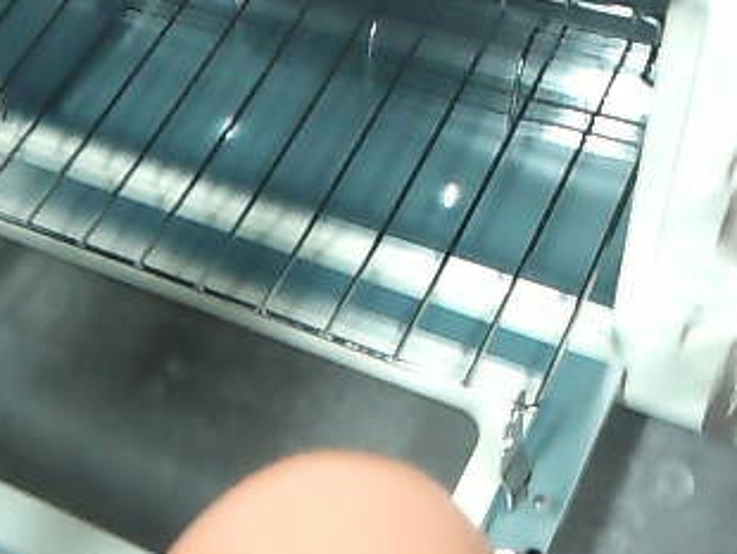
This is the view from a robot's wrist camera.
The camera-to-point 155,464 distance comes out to 392 millimeters.
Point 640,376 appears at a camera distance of 346 millimeters.
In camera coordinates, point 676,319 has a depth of 313 millimeters.
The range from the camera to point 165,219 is 437 millimeters.
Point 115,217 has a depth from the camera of 445 millimeters.
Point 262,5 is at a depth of 493 millimeters.
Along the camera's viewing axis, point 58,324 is 432 millimeters out.
